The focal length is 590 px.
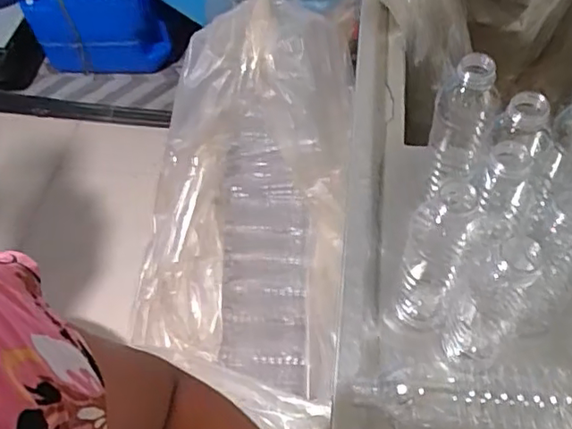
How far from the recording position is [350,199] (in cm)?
64.6

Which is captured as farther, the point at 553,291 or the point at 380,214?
the point at 380,214

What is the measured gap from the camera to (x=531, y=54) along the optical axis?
0.949 meters

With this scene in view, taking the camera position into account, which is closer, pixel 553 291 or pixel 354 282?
pixel 553 291

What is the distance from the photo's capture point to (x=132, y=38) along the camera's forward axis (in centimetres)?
206.0

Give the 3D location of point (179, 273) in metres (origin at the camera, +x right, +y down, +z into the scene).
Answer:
(-0.155, 0.086, 0.870)

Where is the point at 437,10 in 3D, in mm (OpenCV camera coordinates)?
(196, -264, 754)

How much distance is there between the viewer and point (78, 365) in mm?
286

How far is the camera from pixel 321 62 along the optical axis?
926mm

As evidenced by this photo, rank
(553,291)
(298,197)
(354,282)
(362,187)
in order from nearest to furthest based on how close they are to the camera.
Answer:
(553,291)
(354,282)
(362,187)
(298,197)

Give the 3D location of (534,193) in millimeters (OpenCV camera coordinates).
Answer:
(224, -19, 518)

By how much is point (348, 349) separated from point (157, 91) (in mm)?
1831

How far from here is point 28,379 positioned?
0.252 meters

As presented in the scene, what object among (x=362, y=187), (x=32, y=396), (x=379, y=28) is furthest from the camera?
(x=379, y=28)

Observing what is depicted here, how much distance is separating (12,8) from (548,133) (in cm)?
219.0

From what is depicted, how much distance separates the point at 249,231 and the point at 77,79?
1.440 m

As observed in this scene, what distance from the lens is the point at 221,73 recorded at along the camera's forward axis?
2.700 feet

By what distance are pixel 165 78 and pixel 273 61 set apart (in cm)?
140.1

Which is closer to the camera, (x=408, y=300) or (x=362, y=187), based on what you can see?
(x=408, y=300)

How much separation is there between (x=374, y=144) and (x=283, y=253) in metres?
0.410

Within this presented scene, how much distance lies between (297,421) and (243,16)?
1.804 ft

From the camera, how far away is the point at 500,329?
0.520 meters

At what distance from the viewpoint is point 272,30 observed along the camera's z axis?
0.831m
